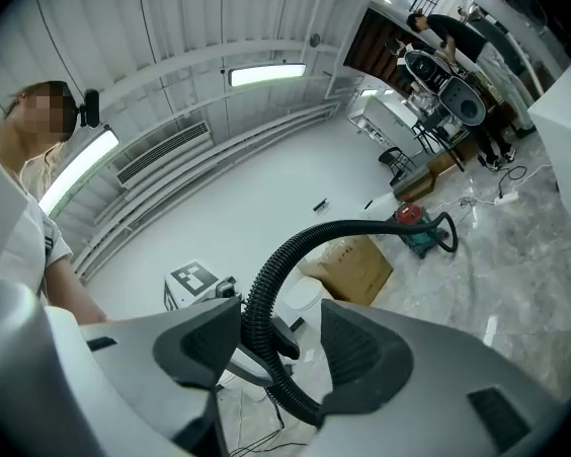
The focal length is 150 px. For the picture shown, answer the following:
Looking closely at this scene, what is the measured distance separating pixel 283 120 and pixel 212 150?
4.416 ft

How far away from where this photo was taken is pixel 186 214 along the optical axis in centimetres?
201.7

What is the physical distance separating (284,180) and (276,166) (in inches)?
12.61

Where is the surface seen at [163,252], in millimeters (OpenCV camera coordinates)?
(-1720, 357, 1800)

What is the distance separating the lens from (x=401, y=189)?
99.71 inches

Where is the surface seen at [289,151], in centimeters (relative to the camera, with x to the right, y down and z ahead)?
(7.4, -145.0, 269.0)

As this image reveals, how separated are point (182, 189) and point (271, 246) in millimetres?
1625

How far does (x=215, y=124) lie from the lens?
5.938 ft

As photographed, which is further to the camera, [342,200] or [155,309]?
[342,200]

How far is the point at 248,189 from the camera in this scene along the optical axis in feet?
7.561

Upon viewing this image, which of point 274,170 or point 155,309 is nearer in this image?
point 155,309

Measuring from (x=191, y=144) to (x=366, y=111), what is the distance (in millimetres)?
4707

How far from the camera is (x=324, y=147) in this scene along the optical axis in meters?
2.904

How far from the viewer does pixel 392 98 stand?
3859 mm

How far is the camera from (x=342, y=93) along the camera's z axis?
2.729 metres

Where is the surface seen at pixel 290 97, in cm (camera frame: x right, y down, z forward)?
(10.4, -243.0, 231.5)

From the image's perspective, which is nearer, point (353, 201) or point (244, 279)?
point (244, 279)

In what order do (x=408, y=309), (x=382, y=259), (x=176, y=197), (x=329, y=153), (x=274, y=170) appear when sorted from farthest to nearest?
(x=329, y=153)
(x=274, y=170)
(x=176, y=197)
(x=382, y=259)
(x=408, y=309)

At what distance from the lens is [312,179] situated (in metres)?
2.579

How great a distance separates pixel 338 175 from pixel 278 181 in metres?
1.172

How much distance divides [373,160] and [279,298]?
11.407 ft

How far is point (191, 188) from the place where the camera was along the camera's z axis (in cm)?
206.2

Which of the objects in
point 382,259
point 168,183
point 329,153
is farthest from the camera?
point 329,153
